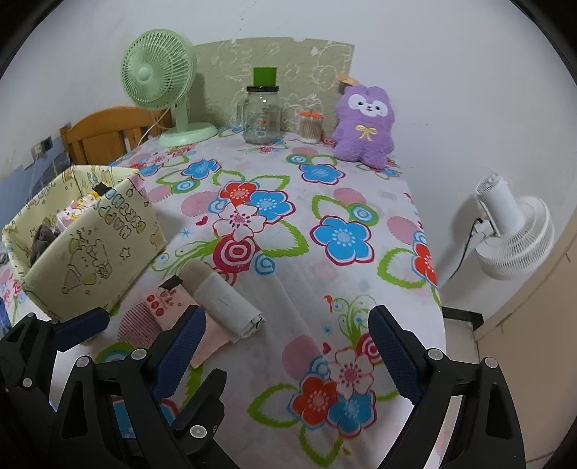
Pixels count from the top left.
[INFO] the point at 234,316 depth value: 165 mm
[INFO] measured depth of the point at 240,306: 171 mm
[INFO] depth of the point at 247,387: 139 mm
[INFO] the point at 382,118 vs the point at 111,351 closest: the point at 111,351
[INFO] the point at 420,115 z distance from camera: 428 mm
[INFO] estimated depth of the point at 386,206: 325 mm
